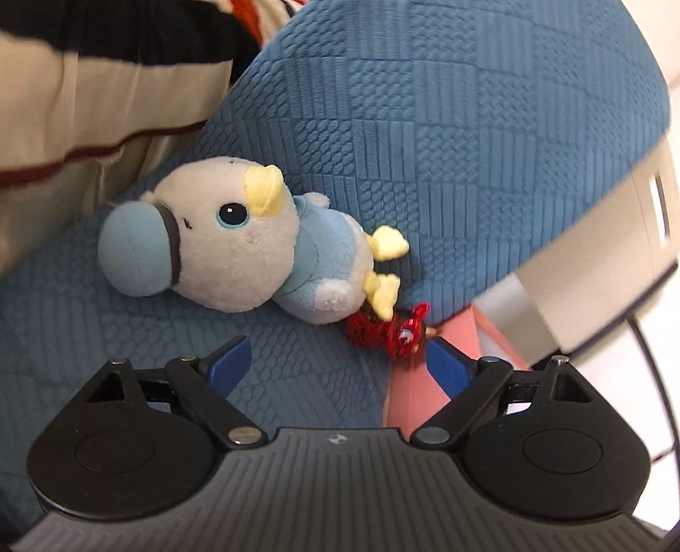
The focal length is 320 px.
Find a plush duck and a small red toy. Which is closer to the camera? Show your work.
Plush duck: pixel (223, 234), depth ≈ 21.3 cm
Small red toy: pixel (402, 336), depth ≈ 33.3 cm
Comparison: 21.3 < 33.3
Closer: plush duck
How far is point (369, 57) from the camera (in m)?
0.25
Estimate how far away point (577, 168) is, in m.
0.26
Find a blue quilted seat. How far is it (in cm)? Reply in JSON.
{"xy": [468, 125], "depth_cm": 27.3}
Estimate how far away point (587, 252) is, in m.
0.35
